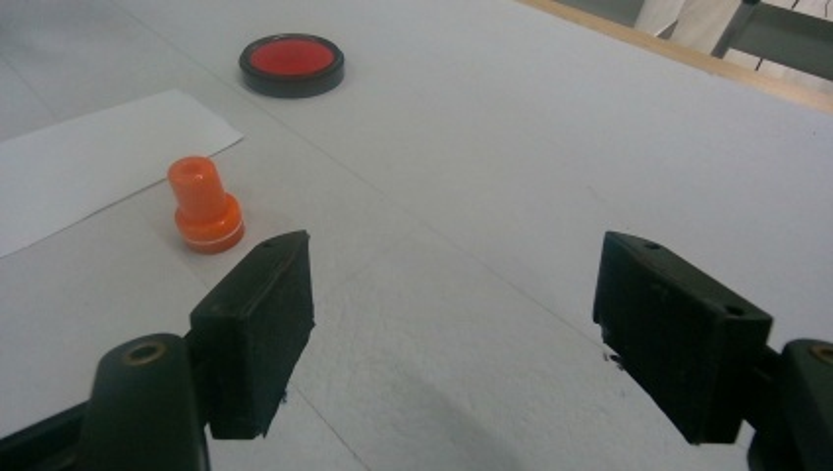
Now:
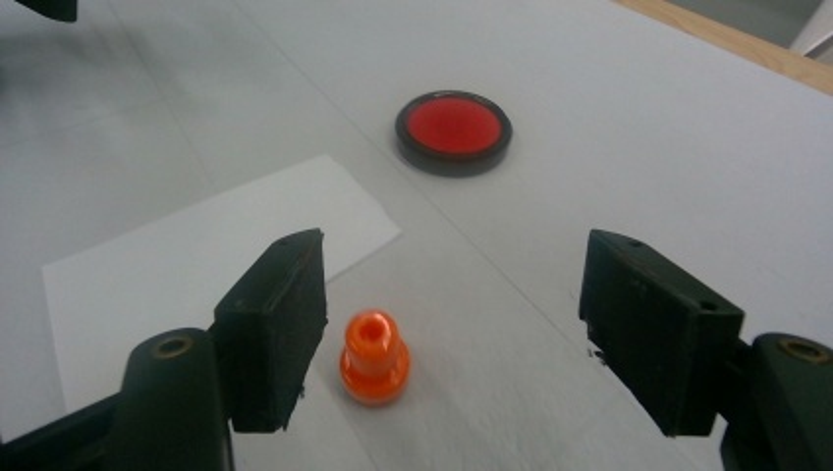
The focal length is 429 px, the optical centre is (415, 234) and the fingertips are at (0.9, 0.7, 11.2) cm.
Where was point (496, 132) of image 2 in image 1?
[329, 58]
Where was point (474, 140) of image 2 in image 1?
[310, 65]
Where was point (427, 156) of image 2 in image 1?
[268, 80]
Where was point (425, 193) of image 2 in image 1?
[267, 111]
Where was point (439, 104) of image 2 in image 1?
[279, 44]
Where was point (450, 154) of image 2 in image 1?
[289, 76]
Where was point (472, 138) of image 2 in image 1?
[308, 64]
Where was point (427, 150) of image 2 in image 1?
[268, 75]
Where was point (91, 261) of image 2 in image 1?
out of view
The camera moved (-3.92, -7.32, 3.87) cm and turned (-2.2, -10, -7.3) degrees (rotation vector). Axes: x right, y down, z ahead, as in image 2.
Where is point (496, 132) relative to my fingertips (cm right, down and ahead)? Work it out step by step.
In image 1: (329, 58)
Lens distortion: small
With the camera's turn undone = (329, 58) rotated by (2.2, 10, 7.3) degrees = (428, 36)
Disparity in y = 36 − 132 = -96 px
Pixels from centre = 36 − 234 = -198 px
Depth = (focal length × move down − pixels from centre × move ahead) ÷ disparity = (429 × (-7.32) − (-198) × 3.87) ÷ (-96) = (-3140.28 − (-766.26)) ÷ (-96) = -2374.02 ÷ (-96) = 24.7 cm
Right of the camera = (x − centre x) × depth ÷ focal length = (496 − 415) × 24.7 ÷ 429 = 4.7 cm
Down from the camera = (y − centre y) × depth ÷ focal length = (132 − 234) × 24.7 ÷ 429 = -5.9 cm
From the fingertips = (right, down, depth) − fingertips = (4.7, -5.9, 24.7) − (0.9, 0.7, 11.2) = (3.8, -6.6, 13.5) cm
Between the fingers? no
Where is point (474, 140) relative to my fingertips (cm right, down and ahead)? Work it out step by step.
In image 1: (310, 65)
Lens distortion: small
With the camera's turn undone = (310, 65) rotated by (2.2, 10, 7.3) degrees = (409, 43)
Disparity in y = 43 − 140 = -97 px
Pixels from centre = 43 − 234 = -191 px
Depth = (focal length × move down − pixels from centre × move ahead) ÷ disparity = (429 × (-7.32) − (-191) × 3.87) ÷ (-97) = (-3140.28 − (-739.17)) ÷ (-97) = -2401.11 ÷ (-97) = 24.8 cm
Right of the camera = (x − centre x) × depth ÷ focal length = (474 − 415) × 24.8 ÷ 429 = 3.4 cm
Down from the camera = (y − centre y) × depth ÷ focal length = (140 − 234) × 24.8 ÷ 429 = -5.4 cm
From the fingertips = (right, down, depth) − fingertips = (3.4, -5.4, 24.8) − (0.9, 0.7, 11.2) = (2.5, -6.1, 13.6) cm
Between the fingers? no
